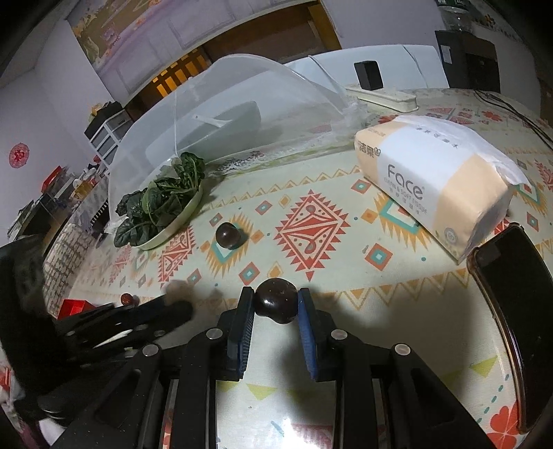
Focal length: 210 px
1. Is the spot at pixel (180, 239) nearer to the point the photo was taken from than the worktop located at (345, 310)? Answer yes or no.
No.
